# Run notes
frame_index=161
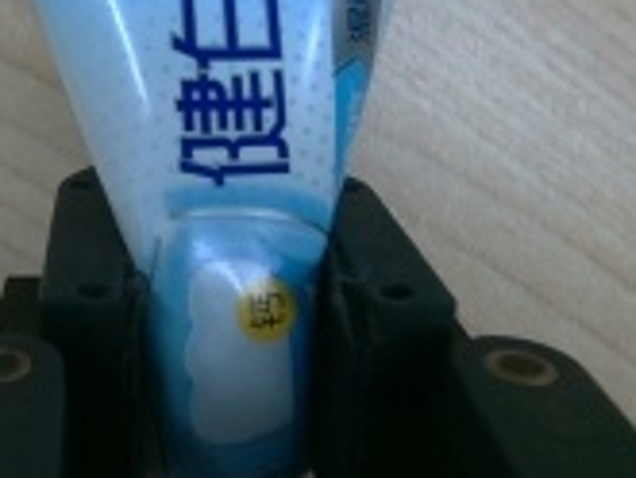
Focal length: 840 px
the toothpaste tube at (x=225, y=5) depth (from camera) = 7.3 cm.
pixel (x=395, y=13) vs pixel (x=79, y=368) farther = Pixel (x=395, y=13).
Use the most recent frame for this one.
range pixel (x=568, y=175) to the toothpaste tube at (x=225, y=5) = 7.4 cm.
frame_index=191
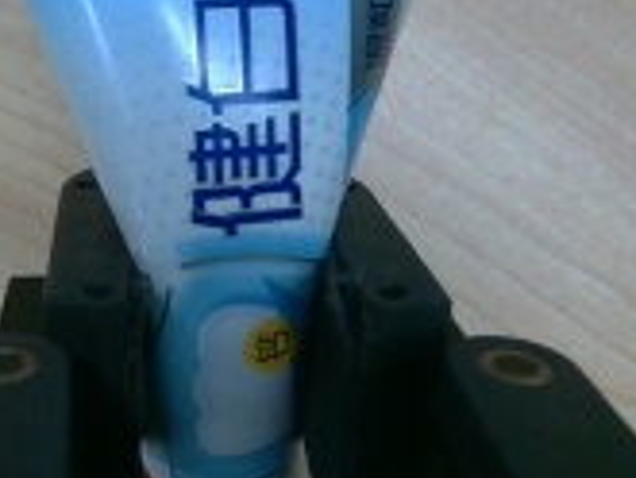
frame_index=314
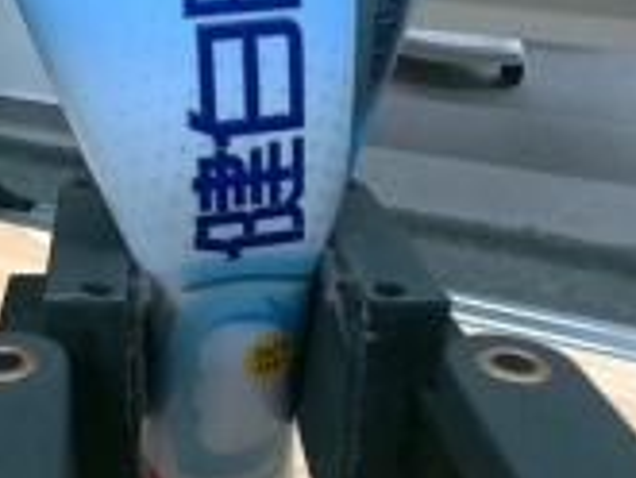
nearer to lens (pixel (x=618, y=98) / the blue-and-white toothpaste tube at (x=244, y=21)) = The blue-and-white toothpaste tube at (x=244, y=21).
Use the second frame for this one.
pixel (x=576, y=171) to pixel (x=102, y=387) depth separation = 11.0 cm.
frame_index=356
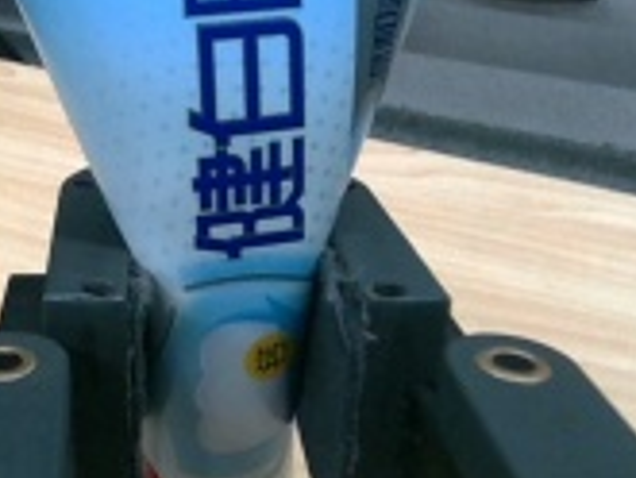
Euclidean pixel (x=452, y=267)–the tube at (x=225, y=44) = 32.5 cm.
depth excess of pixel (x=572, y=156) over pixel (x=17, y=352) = 136.3 cm.
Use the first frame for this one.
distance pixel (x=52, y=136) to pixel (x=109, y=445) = 5.2 cm.
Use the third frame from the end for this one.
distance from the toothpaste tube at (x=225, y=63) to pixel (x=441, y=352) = 3.2 cm.
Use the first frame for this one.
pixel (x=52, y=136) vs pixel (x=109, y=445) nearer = Pixel (x=109, y=445).
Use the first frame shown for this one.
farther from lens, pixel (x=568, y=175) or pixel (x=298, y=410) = Pixel (x=568, y=175).
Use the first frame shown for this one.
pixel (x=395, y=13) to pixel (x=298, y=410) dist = 6.1 cm.
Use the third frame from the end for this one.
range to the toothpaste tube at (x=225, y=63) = 7.2 cm.
